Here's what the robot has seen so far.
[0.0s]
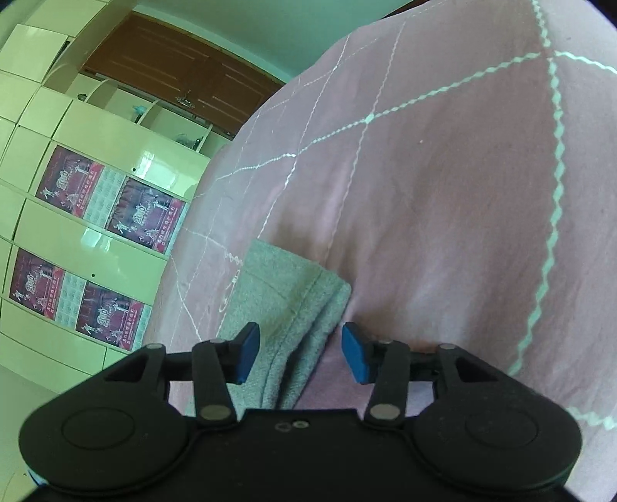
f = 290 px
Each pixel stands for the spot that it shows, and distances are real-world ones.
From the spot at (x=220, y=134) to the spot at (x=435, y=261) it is 2452 millimetres.
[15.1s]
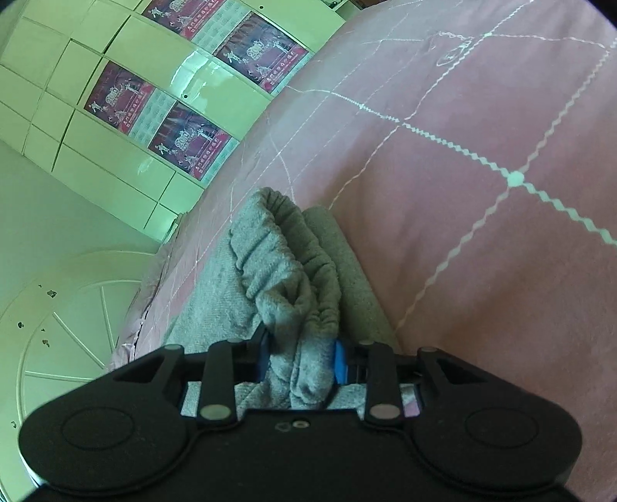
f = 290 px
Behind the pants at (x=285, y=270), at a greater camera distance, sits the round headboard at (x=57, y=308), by 869 millimetres.
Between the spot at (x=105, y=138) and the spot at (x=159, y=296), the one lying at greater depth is the spot at (x=105, y=138).
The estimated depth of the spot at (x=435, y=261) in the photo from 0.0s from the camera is 113 millimetres.
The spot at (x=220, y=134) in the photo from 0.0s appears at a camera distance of 2180 millimetres.
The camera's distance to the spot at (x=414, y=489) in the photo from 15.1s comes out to 35 millimetres.
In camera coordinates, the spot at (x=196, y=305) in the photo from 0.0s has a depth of 410 millimetres.
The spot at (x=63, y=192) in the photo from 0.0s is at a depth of 1359 millimetres.
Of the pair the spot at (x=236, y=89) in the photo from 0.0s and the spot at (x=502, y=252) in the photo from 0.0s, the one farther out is the spot at (x=236, y=89) in the photo from 0.0s.
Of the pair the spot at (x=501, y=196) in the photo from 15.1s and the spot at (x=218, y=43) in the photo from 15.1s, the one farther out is the spot at (x=218, y=43) in the photo from 15.1s.
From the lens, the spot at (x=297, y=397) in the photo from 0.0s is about 156 millimetres away.
